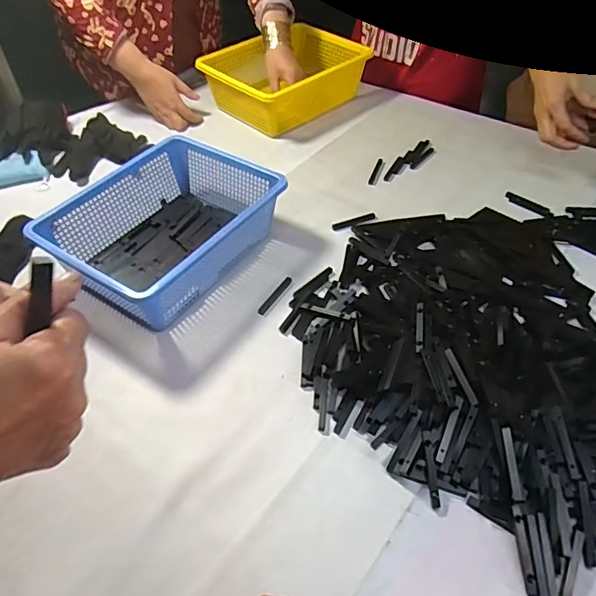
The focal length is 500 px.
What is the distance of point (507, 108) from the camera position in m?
1.117

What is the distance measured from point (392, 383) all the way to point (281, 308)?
0.203 meters

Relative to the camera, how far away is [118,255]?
783mm

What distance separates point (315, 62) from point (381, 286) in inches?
30.62

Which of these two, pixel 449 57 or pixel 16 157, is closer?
pixel 16 157

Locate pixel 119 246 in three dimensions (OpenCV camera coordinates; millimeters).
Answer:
(-285, -82, 802)

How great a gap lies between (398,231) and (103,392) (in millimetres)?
498

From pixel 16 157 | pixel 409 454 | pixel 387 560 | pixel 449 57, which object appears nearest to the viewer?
pixel 387 560

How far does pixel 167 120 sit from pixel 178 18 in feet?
0.795

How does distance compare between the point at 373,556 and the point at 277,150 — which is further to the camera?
the point at 277,150

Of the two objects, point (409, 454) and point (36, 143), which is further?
point (36, 143)

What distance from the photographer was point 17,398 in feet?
0.685

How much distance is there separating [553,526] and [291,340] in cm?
35.5

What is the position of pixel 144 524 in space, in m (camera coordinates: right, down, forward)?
(-0.158, 0.234, 0.516)

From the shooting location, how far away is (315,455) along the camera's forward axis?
1.859 ft

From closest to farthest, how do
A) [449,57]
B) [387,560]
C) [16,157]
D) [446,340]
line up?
[387,560]
[446,340]
[16,157]
[449,57]

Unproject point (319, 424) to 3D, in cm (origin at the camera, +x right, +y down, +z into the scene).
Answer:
(2.5, 14.8, 58.7)

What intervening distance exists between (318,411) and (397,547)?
0.550 feet

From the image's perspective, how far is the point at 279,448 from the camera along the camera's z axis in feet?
1.872

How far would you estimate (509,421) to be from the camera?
21.30 inches

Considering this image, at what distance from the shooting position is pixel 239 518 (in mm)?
521

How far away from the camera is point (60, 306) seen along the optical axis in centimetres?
24.7

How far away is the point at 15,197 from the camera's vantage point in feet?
3.109
